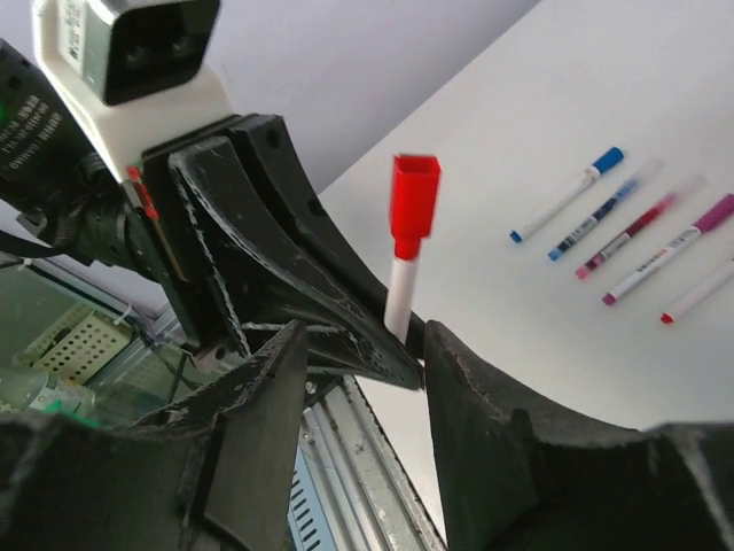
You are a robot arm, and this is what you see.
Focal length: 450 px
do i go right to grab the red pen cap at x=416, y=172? yes
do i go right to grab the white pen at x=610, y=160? yes
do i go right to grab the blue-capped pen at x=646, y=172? yes
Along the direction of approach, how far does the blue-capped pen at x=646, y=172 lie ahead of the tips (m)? 0.279 meters
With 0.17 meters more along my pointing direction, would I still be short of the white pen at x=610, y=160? yes
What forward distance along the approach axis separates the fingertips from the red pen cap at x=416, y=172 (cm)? 2.2 centimeters
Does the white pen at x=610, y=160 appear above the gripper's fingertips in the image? yes
